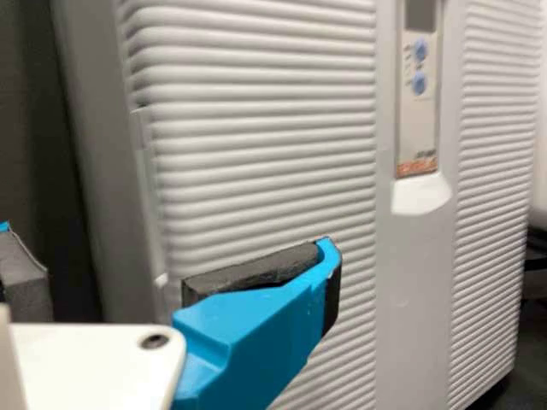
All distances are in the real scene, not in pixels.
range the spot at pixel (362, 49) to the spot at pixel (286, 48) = 4.8 centimetres
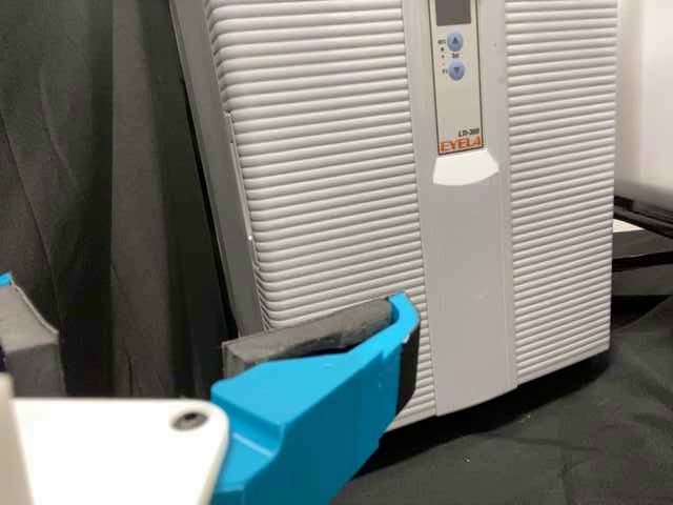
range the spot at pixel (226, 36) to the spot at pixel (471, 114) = 17.7 centimetres
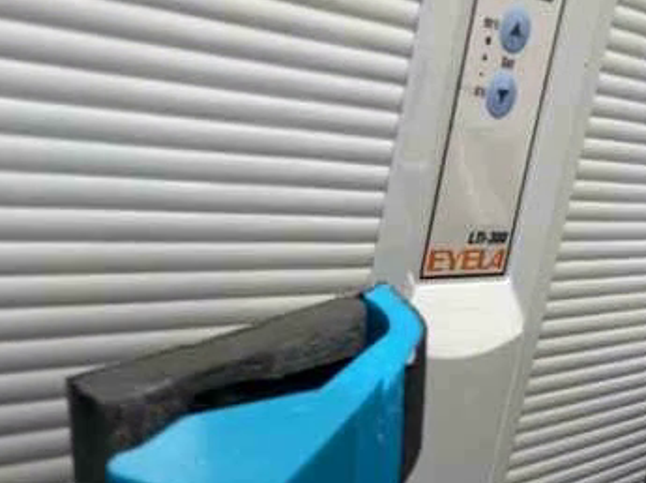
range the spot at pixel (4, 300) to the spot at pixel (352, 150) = 9.2 centimetres
